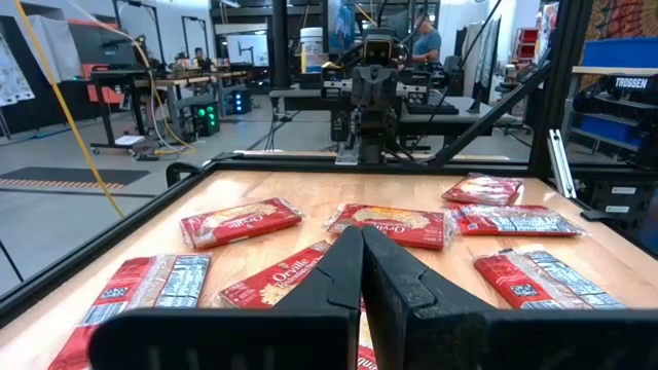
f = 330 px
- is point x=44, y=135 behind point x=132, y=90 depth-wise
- Yes.
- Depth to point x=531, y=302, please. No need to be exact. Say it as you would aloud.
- Thirty-three centimetres.
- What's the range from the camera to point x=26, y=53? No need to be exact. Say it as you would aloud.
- Four hundred seventy-four centimetres.
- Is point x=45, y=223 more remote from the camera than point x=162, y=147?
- No.
